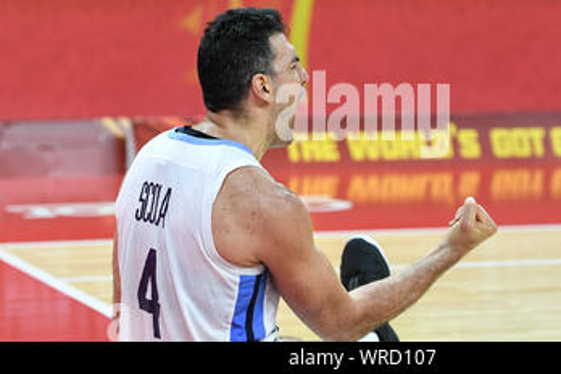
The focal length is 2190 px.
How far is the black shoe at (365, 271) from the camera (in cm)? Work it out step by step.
Edges: (360, 235), (373, 341)
True size across the line of sight ≈ 30.8 cm
Apparent size = √((373 − 360)² + (341 − 235)²) = 107 px
Distance from the camera = focal length × true size / apparent size = 2190 × 30.8 / 107 = 630.4 cm
